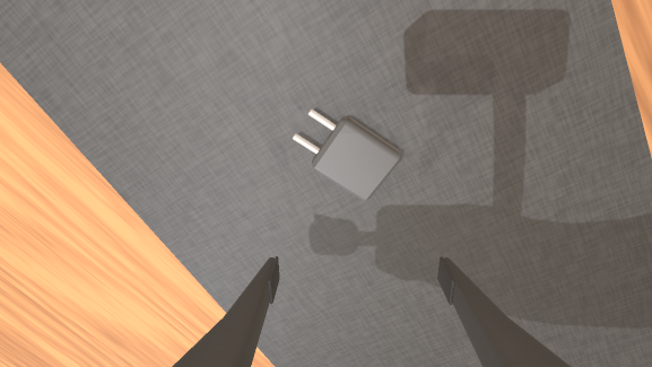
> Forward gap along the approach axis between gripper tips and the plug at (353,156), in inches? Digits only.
1.6
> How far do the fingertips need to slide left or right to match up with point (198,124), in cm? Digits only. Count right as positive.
-10.5
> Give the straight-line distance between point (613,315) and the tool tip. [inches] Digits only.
9.4
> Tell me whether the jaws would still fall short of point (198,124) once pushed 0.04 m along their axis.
yes
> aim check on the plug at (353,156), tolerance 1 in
no
